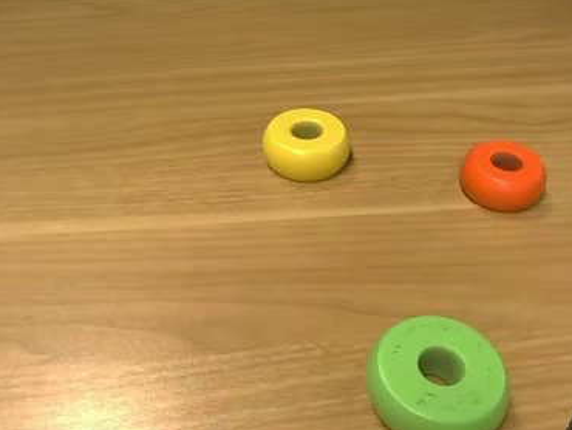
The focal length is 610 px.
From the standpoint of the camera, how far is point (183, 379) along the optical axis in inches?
9.44

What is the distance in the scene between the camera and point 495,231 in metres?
0.307

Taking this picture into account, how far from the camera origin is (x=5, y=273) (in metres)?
0.281

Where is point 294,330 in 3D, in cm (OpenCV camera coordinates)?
(0.4, 5.0, 26.0)

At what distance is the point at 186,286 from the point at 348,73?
21.6 centimetres

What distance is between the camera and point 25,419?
0.225 meters

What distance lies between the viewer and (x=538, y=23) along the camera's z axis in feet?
1.595

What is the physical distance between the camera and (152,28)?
47.2 centimetres

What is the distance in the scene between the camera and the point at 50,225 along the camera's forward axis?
1.004ft

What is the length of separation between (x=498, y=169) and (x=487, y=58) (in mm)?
162

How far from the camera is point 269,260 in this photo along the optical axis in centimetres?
29.0

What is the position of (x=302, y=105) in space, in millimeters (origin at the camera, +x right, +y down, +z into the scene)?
(10, -70, 392)

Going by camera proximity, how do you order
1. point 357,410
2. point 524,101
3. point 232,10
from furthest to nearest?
point 232,10, point 524,101, point 357,410

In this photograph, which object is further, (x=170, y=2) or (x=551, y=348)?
(x=170, y=2)

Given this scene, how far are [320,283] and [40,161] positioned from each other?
0.594 ft

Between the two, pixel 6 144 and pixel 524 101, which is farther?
pixel 524 101

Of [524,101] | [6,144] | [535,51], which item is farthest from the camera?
[535,51]

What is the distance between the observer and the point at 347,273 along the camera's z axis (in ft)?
0.934

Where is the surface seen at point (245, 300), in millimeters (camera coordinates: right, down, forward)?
(-18, 39, 271)

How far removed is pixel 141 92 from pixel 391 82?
168mm

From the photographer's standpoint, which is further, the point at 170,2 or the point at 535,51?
the point at 170,2

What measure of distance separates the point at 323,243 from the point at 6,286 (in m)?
0.151

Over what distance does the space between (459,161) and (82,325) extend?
223 mm
